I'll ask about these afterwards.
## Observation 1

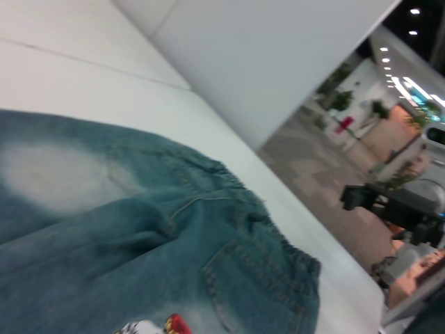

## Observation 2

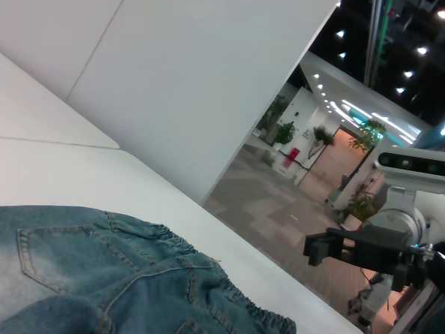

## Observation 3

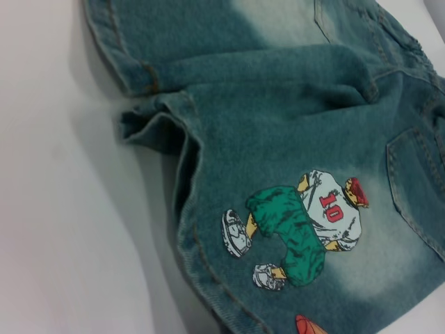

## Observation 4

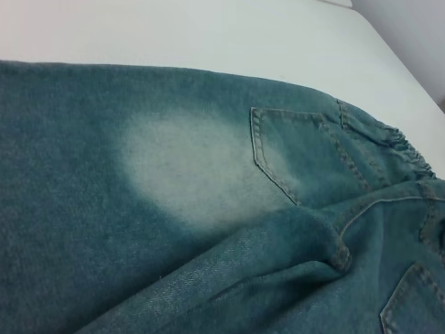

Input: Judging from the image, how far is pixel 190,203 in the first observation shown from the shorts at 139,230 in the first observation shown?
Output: 0.092 meters
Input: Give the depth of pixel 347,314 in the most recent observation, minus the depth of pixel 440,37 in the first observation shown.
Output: -4.612 meters
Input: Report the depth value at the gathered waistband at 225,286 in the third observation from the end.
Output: 0.555 meters
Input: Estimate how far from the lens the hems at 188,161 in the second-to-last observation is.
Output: 0.197 meters
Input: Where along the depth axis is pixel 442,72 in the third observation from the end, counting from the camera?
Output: 4.909 meters
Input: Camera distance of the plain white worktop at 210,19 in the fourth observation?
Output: 0.520 meters
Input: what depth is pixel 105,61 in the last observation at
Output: 0.375 meters
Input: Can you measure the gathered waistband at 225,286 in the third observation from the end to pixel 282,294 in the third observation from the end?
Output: 0.199 meters
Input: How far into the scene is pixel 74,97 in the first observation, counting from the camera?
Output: 0.532 meters
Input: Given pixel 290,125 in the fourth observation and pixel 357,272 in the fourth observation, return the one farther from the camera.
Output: pixel 290,125 in the fourth observation
